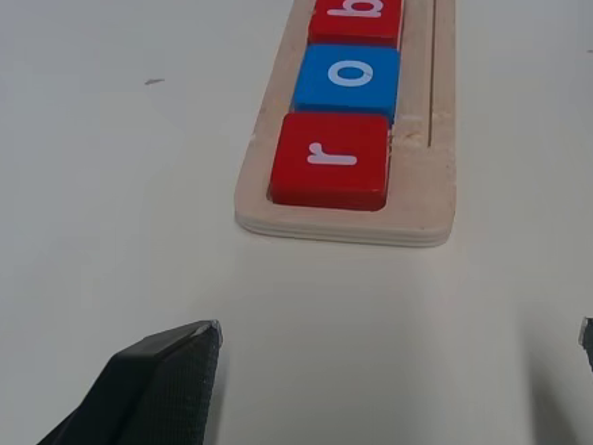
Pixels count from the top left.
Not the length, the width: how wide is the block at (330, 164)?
About 3.1 cm
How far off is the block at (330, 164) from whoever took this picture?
About 14.5 cm
